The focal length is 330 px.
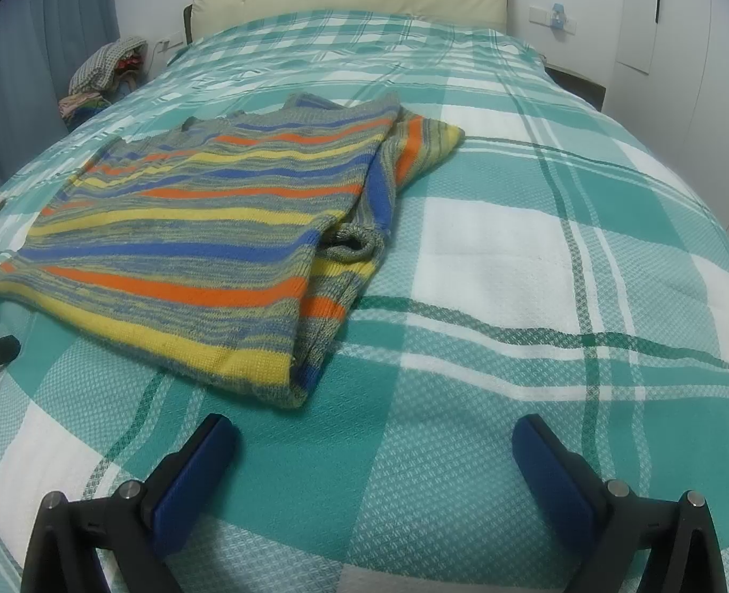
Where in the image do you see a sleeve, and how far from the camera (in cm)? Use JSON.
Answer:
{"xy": [367, 223], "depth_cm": 15.5}

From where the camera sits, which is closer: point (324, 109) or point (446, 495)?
point (446, 495)

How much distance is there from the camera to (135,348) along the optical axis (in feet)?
0.365

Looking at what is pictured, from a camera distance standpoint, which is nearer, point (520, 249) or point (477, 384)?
point (477, 384)

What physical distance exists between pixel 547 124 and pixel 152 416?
350mm

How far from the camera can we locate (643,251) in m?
0.134

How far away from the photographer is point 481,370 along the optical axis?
0.104m

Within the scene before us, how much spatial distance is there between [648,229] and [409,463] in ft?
0.640

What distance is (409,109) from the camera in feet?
0.865

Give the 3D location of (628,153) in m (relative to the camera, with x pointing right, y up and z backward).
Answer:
(0.238, 0.136, -0.210)

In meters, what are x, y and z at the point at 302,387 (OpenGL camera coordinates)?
(-0.020, -0.029, -0.104)

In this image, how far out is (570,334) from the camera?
0.107 meters

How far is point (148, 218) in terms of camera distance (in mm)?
167

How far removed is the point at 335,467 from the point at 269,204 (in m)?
0.129

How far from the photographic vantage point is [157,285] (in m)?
0.130

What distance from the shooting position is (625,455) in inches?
2.95

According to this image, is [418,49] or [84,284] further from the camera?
[418,49]

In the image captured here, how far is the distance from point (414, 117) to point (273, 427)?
22.5cm
